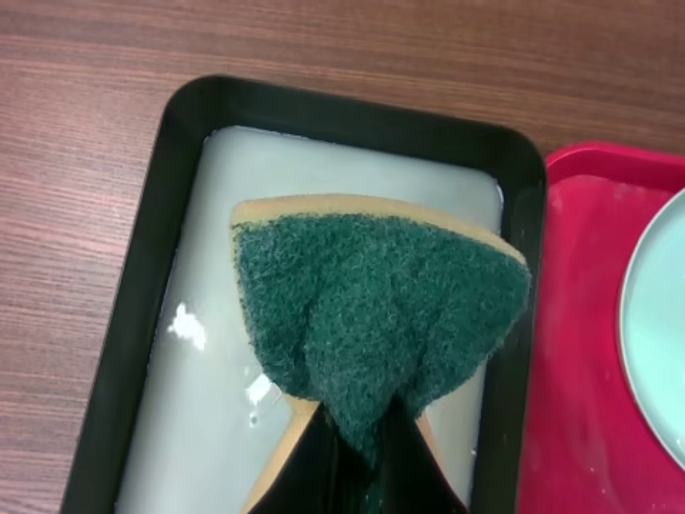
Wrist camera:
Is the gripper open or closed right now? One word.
Closed

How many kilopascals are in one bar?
One bar is 100 kilopascals.

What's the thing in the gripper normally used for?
Scrubbing dishes

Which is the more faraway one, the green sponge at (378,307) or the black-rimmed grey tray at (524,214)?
black-rimmed grey tray

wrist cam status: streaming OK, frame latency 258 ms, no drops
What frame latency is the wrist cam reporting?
The wrist cam is reporting a frame latency of 258 ms.

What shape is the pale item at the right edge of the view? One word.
Round

